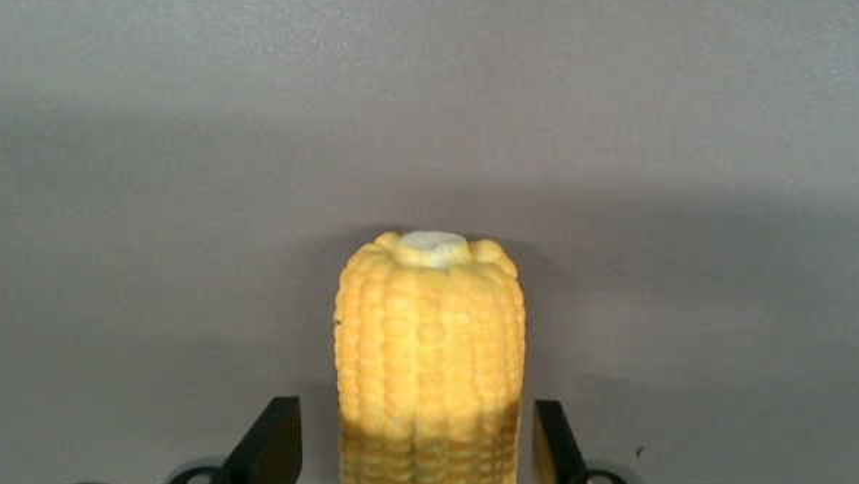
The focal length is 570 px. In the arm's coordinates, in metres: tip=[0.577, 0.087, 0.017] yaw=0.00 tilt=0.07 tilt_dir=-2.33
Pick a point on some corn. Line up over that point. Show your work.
Corn: pixel (428, 394)
Where the gripper would land: (420, 426)
Offset right in the image ~ 0.005 m
Offset up in the image ~ 0.024 m
Image right, in the arm's axes = (cos(yaw), sin(yaw)) = (cos(0.00), sin(0.00)) = (1.000, 0.000)
Image up, in the arm's axes = (-sin(yaw), cos(yaw)) = (0.000, 1.000)
Move = offset right * image right + offset up * image up = 0.005 * (1.000, 0.000) + 0.024 * (0.000, 1.000) = (0.005, 0.024) m
Target = tip + move = (0.577, 0.087) + (0.005, 0.024) = (0.582, 0.111) m
Distance to move = sqrt(0.005**2 + 0.024**2) = 0.025 m
Lined up before the move (within 0.02 m)? 0.025 >= 0.02, so no
